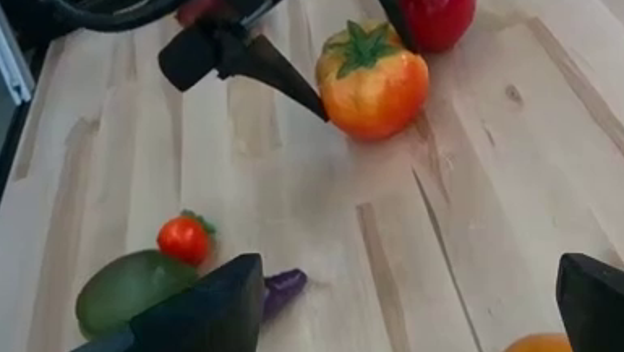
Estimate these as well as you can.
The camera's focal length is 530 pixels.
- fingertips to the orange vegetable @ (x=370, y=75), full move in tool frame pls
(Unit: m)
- Left 0.014 m / up 0.007 m / forward 0.246 m
